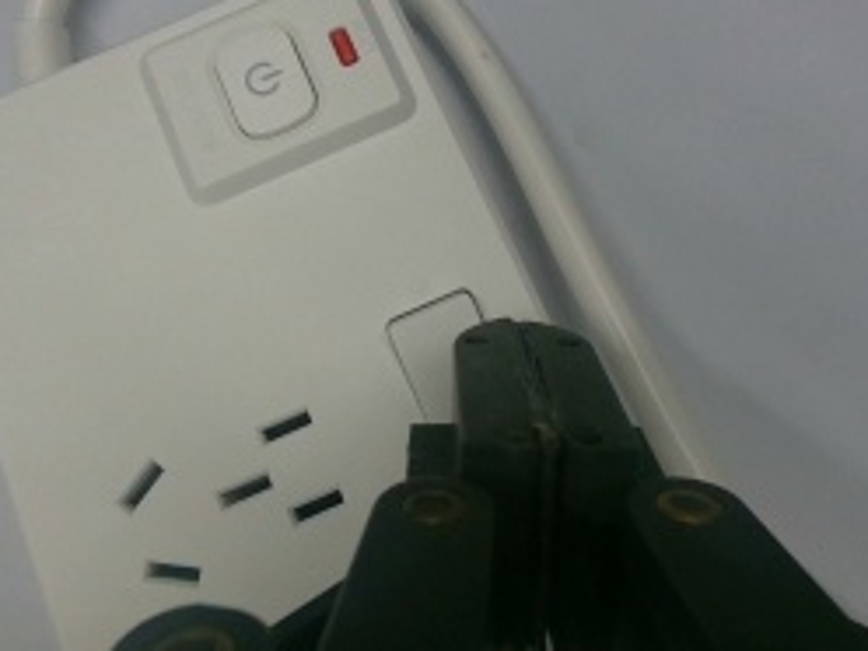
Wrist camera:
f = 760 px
Should the operator aim the camera further left or right to frame the power strip in the middle? Answer: left
Which side edge of the frame is the power strip farthest from: left or right? Answer: right
If the items were listed from top to bottom as they appear in the image, would the power button near (260, 68) come before the power strip? Answer: yes
